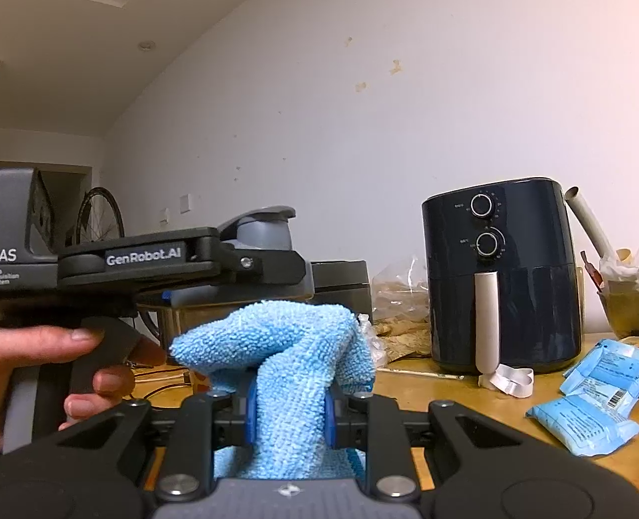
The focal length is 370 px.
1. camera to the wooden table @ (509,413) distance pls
13.6in
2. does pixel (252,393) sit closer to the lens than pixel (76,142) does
yes
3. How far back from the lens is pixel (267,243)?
8.6in
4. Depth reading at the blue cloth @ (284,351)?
4.5in
